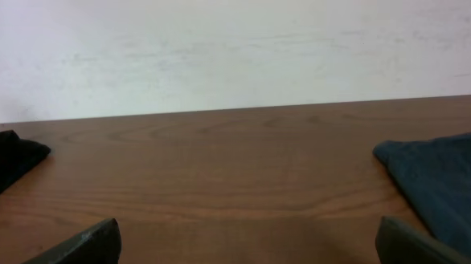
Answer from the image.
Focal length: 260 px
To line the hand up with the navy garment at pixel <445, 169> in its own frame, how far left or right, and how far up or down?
right 256 millimeters; down 98 millimeters

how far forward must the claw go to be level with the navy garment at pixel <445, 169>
about 219 millimeters

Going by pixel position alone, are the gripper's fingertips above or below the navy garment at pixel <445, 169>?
below

